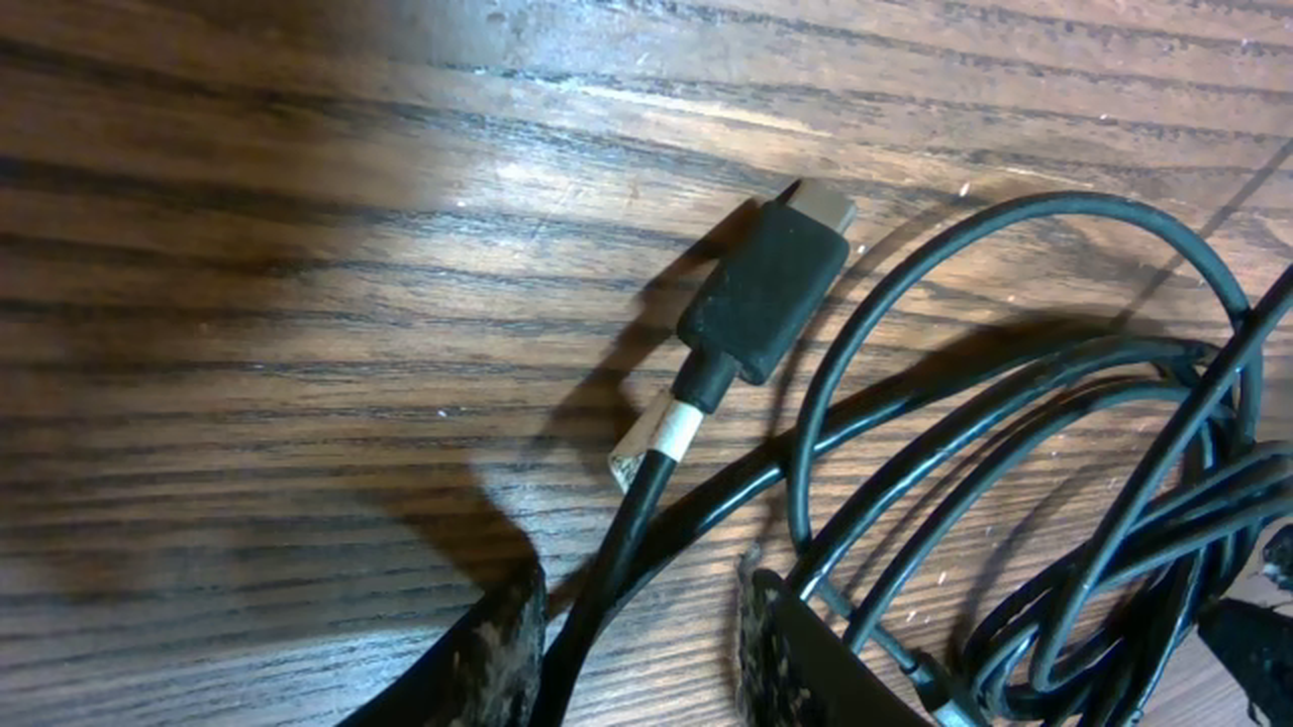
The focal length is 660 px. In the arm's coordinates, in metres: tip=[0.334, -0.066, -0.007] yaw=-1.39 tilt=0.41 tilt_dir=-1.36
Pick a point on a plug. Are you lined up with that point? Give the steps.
Plug: at (770, 295)
Where the gripper would land: (629, 575)
Error right in the image ≈ 0.015 m
Error up in the image ≈ 0.045 m
Image right, in the arm's axes = (cos(yaw), sin(yaw)) = (cos(-1.39), sin(-1.39)) = (0.180, -0.984)
Image up, in the arm's axes = (-sin(yaw), cos(yaw)) = (0.984, 0.180)
Move = error right × image right + error up × image up = 0.015 × (0.180, -0.984) + 0.045 × (0.984, 0.180) = (0.047, -0.007) m
Target = tip + move = (0.334, -0.066) + (0.047, -0.007) = (0.381, -0.073) m
Length of the move = √(0.047² + (-0.007)²) = 0.048 m
Lined up (within 0.02 m)? 0.048 ≥ 0.02, so no
